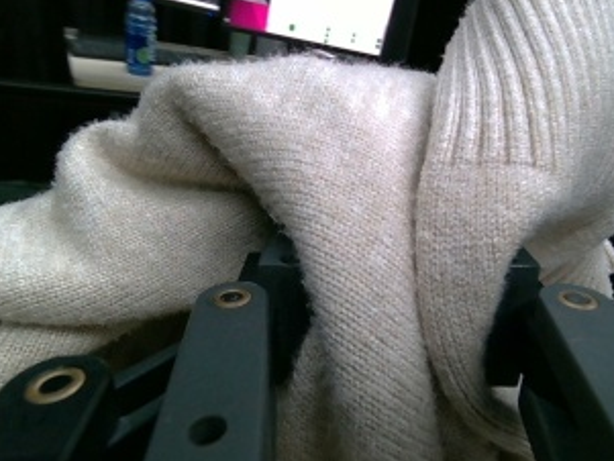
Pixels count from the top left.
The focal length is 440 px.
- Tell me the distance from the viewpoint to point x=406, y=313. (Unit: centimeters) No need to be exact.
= 8
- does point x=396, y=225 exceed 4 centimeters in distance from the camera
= yes
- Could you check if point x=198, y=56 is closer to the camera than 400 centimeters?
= yes
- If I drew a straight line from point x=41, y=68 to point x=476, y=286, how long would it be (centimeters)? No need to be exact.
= 191
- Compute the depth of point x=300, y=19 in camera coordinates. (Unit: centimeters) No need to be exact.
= 138
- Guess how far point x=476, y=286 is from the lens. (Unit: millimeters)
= 74
